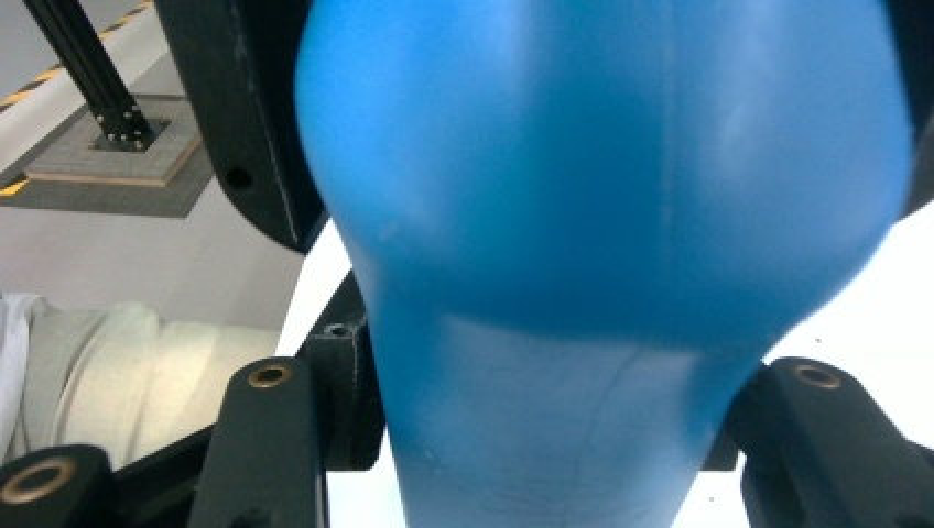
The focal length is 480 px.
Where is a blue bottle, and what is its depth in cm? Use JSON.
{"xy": [611, 168], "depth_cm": 3.9}
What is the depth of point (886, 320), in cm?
26.8
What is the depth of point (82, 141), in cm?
137.7
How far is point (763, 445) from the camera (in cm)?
6.6
